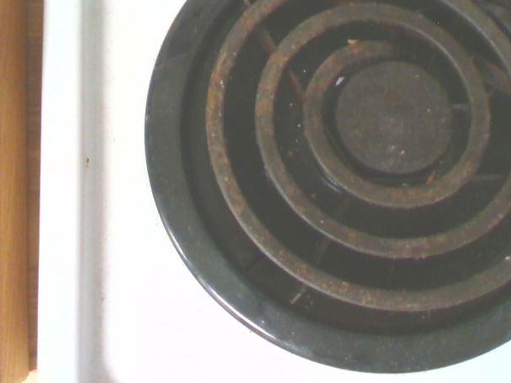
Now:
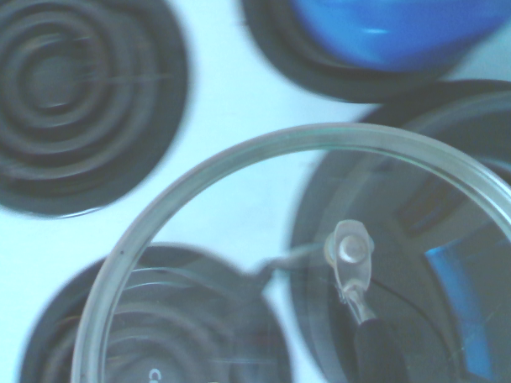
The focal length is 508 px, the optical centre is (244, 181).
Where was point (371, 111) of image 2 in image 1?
out of view
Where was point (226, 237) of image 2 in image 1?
out of view
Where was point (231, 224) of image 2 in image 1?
out of view
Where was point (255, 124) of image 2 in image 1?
out of view
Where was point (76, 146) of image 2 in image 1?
out of view
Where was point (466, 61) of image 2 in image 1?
out of view
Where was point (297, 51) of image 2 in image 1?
out of view
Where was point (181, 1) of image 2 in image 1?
out of view
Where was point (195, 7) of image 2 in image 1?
out of view
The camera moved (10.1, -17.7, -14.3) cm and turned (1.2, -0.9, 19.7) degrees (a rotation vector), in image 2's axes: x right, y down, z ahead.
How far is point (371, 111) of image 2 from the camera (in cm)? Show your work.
Match in image 1: out of view, so can't triangulate
Depth by eye ≈ 34.5 cm
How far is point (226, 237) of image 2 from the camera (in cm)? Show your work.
Match in image 1: out of view, so can't triangulate
Depth by eye ≈ 34.7 cm
